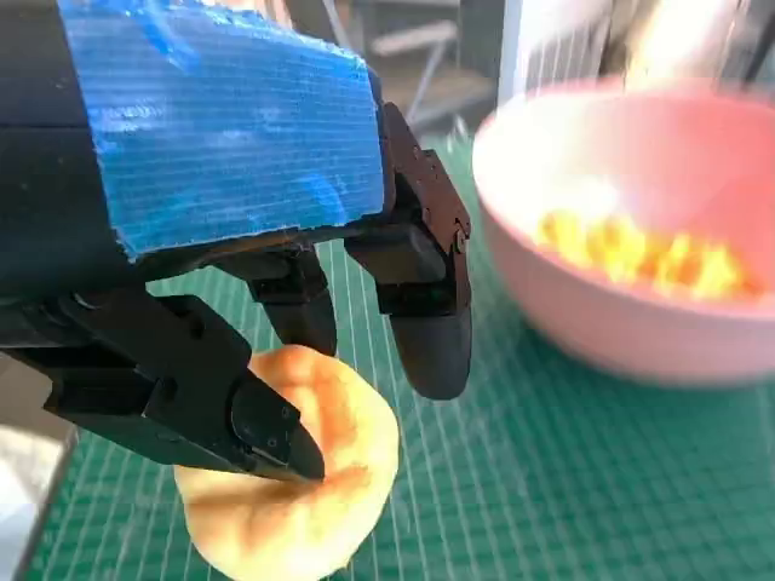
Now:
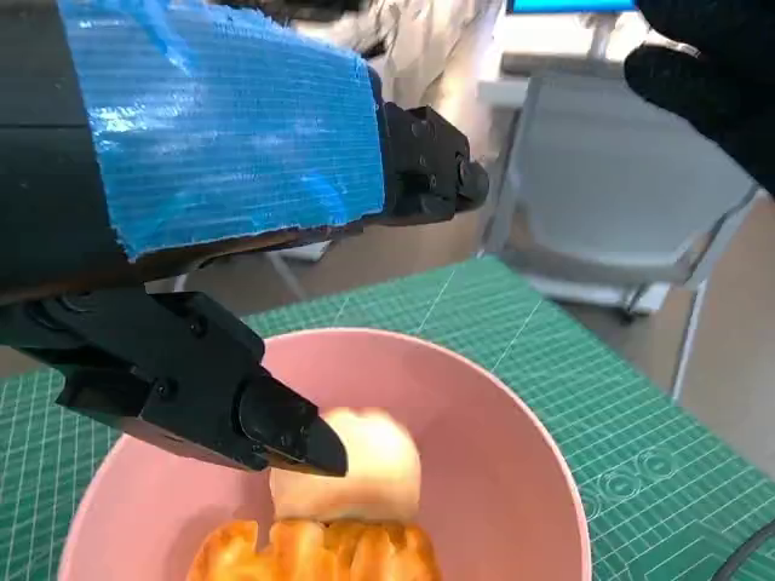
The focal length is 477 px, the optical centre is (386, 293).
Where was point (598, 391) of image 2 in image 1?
out of view
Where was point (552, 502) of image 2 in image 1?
out of view
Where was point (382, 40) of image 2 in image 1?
out of view
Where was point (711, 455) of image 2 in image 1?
out of view
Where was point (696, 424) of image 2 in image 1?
out of view
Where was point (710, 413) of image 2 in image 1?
out of view
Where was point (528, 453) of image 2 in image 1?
out of view
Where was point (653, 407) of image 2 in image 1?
out of view
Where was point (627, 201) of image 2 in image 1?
out of view
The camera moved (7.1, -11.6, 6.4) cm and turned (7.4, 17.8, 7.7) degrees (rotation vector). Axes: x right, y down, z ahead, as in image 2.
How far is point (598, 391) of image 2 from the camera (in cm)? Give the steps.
Match in image 1: out of view, so can't triangulate
Depth by eye ≈ 35.6 cm
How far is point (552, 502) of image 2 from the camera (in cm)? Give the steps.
Match in image 1: out of view, so can't triangulate
Depth by eye ≈ 20.0 cm
